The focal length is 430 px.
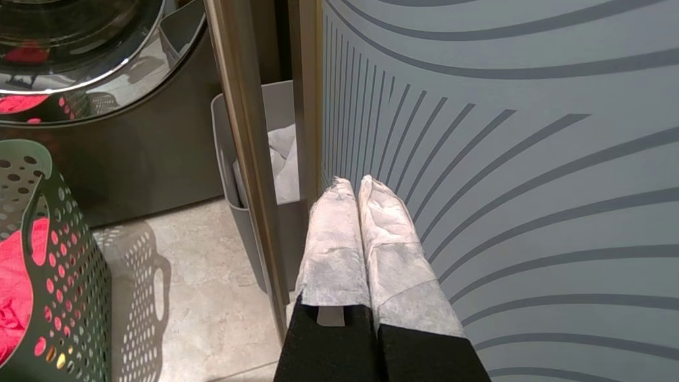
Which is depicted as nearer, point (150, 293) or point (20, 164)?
point (20, 164)

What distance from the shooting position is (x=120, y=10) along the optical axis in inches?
23.11

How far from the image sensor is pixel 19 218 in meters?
0.71

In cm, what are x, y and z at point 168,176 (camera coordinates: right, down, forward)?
(-33.7, -2.8, 82.2)

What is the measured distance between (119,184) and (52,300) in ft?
1.05

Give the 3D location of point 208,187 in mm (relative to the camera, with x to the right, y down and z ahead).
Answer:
(-276, -8, 880)

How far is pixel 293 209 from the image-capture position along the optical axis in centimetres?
59.4

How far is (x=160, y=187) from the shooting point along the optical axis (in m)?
0.83

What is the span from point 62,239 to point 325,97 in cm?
46.9

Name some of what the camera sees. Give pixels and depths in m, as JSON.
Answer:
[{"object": "basket", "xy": [64, 235], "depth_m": 0.588}]

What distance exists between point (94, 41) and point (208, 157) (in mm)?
279

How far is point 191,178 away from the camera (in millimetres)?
845

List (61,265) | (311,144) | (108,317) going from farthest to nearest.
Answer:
(108,317), (61,265), (311,144)

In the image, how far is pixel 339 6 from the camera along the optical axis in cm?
27.3

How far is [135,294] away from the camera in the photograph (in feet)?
2.60

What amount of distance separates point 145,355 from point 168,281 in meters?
0.15

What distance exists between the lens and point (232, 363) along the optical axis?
72.0 centimetres

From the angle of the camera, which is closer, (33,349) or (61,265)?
(33,349)
